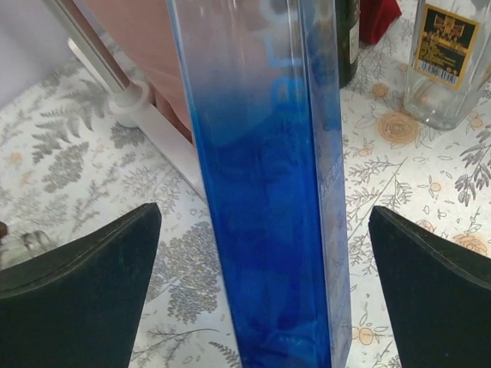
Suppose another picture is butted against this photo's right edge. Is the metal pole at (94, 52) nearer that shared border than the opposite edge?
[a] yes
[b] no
[b] no
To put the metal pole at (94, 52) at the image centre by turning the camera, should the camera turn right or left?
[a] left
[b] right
[a] left
